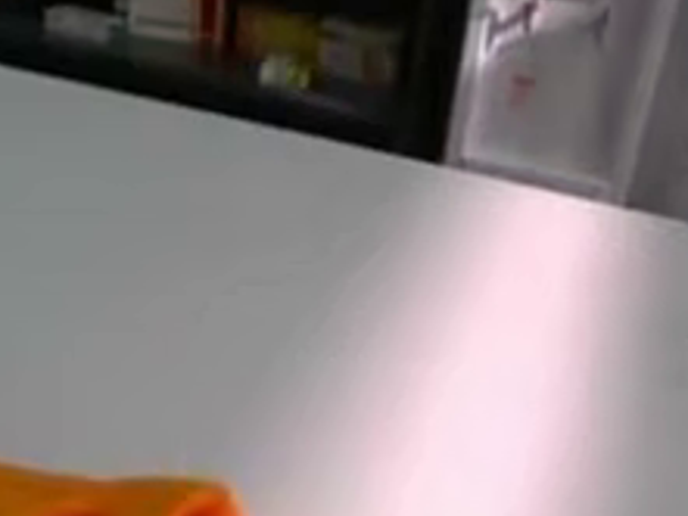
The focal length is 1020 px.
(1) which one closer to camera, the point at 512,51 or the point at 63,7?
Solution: the point at 512,51
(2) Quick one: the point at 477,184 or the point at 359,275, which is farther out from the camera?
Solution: the point at 477,184
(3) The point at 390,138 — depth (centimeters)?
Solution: 177.4cm
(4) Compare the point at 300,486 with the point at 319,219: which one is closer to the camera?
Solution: the point at 300,486
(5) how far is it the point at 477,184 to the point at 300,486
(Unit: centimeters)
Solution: 33.1cm
